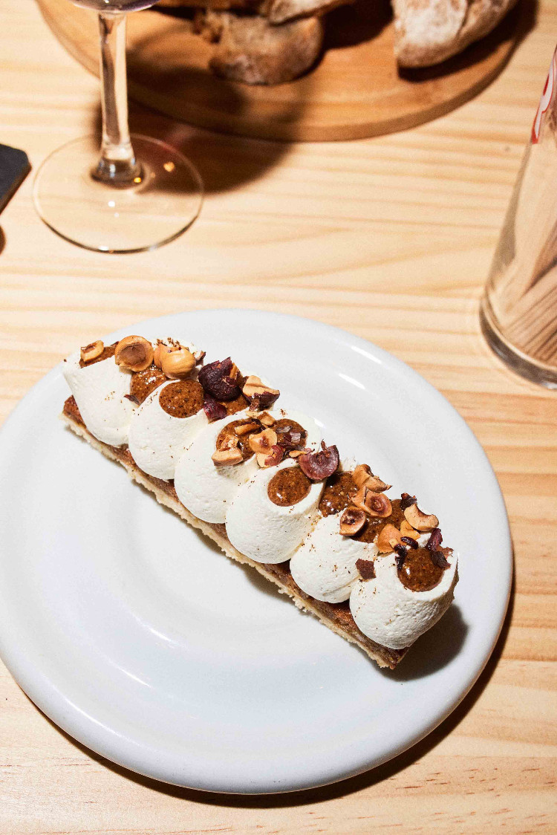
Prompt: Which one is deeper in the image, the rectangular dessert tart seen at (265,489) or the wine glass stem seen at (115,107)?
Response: wine glass stem

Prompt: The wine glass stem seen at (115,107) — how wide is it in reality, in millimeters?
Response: 10

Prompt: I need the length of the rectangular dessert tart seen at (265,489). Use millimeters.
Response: 146

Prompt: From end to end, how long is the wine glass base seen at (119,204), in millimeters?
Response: 72

